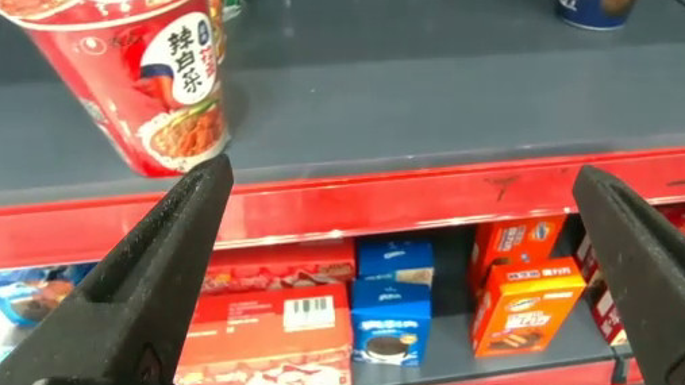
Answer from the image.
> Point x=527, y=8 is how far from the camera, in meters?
0.428 m.
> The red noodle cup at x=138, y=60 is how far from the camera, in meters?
0.230 m.
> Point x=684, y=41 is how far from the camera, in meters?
0.377 m.
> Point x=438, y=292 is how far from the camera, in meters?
0.661 m.
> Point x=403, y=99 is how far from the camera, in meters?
0.332 m.
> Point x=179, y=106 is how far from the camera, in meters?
0.258 m.
